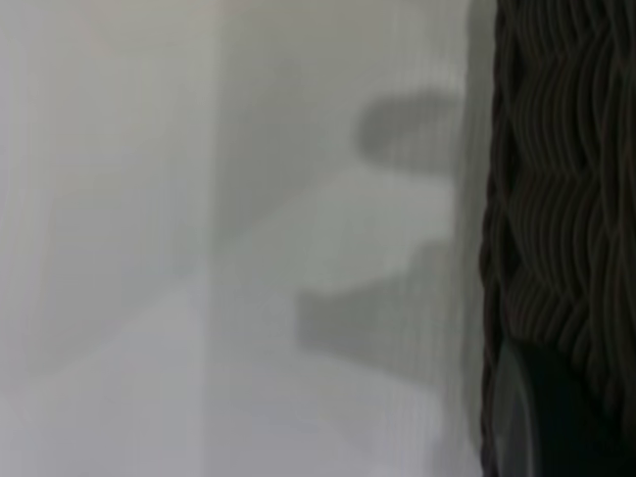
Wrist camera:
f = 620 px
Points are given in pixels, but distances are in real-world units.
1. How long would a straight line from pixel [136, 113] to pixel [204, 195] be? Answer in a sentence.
Taking depth into account, pixel [136, 113] and pixel [204, 195] are 1.8 in apart.
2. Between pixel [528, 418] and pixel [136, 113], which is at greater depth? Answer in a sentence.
As for pixel [528, 418] and pixel [136, 113], the farther away is pixel [136, 113].
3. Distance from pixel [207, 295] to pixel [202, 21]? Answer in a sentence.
Pixel [202, 21] and pixel [207, 295] sit about 4.5 in from each other.
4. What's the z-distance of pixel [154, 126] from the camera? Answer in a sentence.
Relative to the camera, pixel [154, 126] sits at a depth of 10.7 in.
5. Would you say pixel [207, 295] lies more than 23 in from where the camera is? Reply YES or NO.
NO
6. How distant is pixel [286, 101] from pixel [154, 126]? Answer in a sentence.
The vector from pixel [154, 126] to pixel [286, 101] has a length of 2.3 in.
